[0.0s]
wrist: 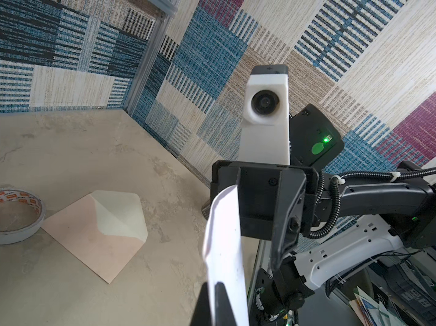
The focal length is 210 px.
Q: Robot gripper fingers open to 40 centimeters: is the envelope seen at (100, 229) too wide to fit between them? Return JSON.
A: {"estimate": false}
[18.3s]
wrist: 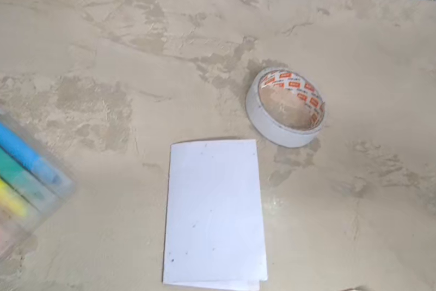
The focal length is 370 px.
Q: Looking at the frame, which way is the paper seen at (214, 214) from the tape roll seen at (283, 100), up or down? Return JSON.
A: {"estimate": "down"}
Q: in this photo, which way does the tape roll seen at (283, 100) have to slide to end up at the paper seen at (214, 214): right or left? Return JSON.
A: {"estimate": "left"}
